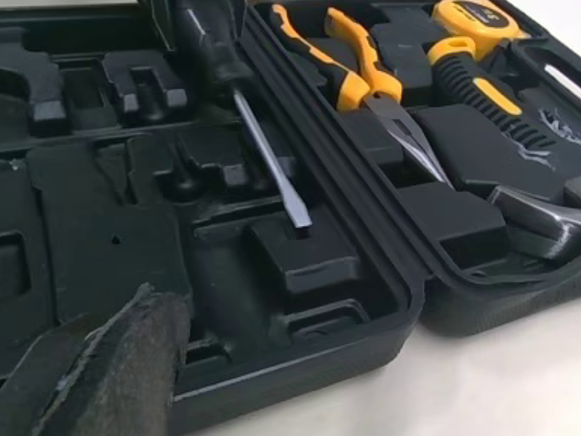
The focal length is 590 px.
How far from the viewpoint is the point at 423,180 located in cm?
24.5

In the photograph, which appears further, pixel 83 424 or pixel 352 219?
pixel 352 219

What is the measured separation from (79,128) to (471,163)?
6.46 inches

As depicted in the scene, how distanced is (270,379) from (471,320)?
0.076 meters

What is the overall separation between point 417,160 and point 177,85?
11.0 cm

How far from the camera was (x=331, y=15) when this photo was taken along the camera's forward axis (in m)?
0.339

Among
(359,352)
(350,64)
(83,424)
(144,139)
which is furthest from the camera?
(350,64)

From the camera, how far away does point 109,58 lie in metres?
0.280

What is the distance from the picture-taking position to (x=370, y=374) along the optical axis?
0.645 feet

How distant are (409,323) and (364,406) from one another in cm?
3.2

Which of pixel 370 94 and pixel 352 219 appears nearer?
pixel 352 219

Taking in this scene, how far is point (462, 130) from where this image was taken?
0.871 ft

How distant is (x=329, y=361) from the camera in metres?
0.173

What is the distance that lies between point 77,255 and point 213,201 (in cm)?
5.7

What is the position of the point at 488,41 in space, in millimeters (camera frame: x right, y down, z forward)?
(115, -103, 338)

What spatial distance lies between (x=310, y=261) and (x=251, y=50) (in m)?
0.133

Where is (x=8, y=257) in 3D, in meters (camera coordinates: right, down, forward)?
(-0.092, 0.013, 0.206)

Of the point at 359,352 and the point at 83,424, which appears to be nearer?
the point at 83,424

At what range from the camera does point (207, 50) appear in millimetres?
264

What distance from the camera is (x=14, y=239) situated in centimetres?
21.0

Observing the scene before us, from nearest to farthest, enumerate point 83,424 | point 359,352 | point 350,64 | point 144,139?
point 83,424
point 359,352
point 144,139
point 350,64

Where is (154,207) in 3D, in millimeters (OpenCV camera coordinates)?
(-47, -3, 214)

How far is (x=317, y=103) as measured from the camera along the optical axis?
0.261 m
